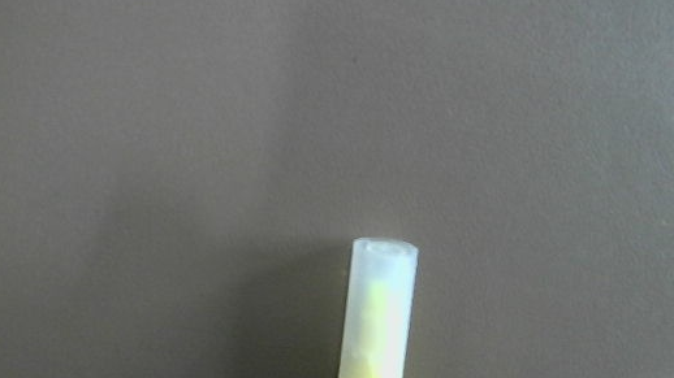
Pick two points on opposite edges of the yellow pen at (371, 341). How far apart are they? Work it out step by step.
Physical size: about 1.5 cm
Edge pixels: (342, 338), (406, 345)
Size in the image = sqrt((406 - 342)^2 + (345 - 338)^2) = 64 px
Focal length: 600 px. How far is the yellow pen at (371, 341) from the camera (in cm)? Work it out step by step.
Depth = focal length * physical size / size in the image = 600 * 1.5 / 64 = 14.1 cm
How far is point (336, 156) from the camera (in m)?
0.148
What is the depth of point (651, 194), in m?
0.151
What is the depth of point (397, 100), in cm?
14.7
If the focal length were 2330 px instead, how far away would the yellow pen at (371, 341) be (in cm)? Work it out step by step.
Depth = focal length * physical size / size in the image = 2330 * 1.5 / 64 = 54.6 cm
